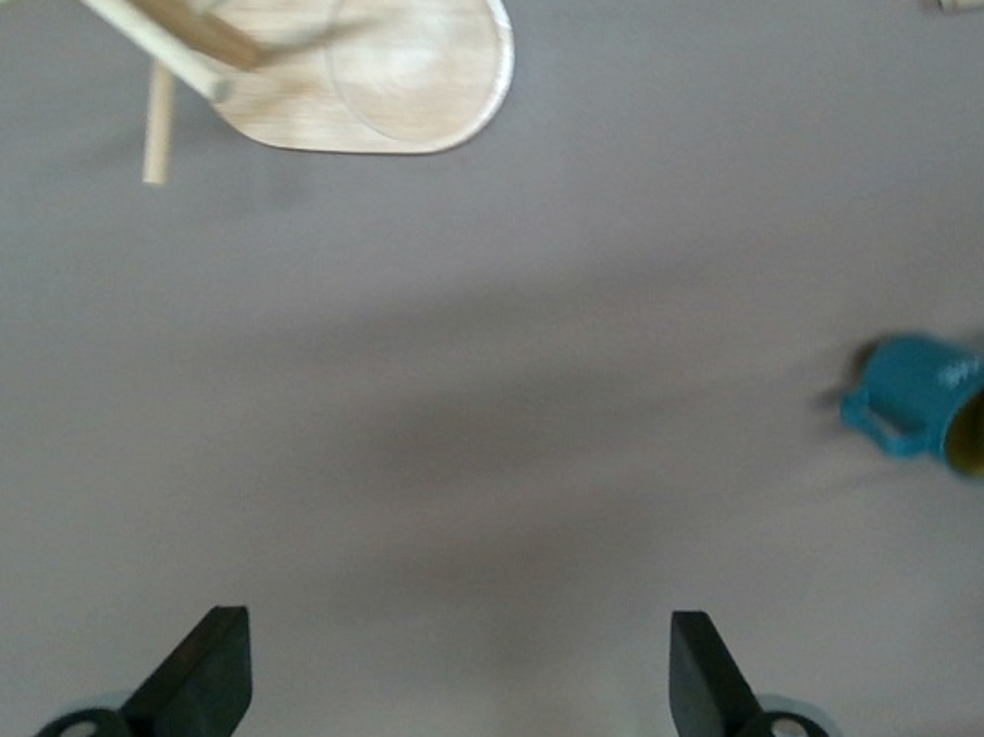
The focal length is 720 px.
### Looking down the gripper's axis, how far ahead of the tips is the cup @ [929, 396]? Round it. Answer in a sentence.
Only counting the approach direction, the cup @ [929, 396] is forward of the fingertip plane by 32 cm.

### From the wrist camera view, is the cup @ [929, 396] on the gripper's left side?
no

